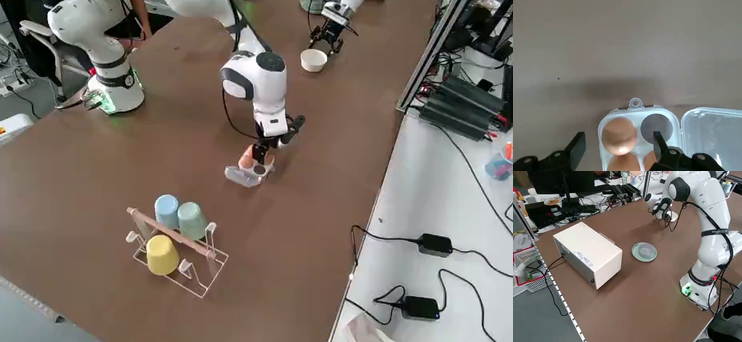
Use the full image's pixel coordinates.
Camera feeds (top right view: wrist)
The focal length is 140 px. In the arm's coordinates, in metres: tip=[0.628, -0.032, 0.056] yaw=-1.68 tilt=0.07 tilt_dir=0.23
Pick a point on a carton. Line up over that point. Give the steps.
Carton: pixel (638, 146)
Where the gripper would land: (620, 134)
Offset right in the image ~ 0.021 m
Offset up in the image ~ -0.028 m
Image right, in the arm's axes = (cos(yaw), sin(yaw)) = (cos(-1.68), sin(-1.68)) = (-0.109, -0.994)
Image up, in the arm's axes = (-sin(yaw), cos(yaw)) = (0.994, -0.109)
Move = offset right * image right + offset up * image up = 0.021 * (-0.109, -0.994) + (-0.028) * (0.994, -0.109) = (-0.030, -0.018) m
Goal = tip + move = (0.628, -0.032) + (-0.030, -0.018) = (0.598, -0.050) m
Distance to move = sqrt((-0.030)**2 + (-0.018)**2) = 0.035 m
Lined up to begin with (within 0.02 m)? 0.035 >= 0.02, so no
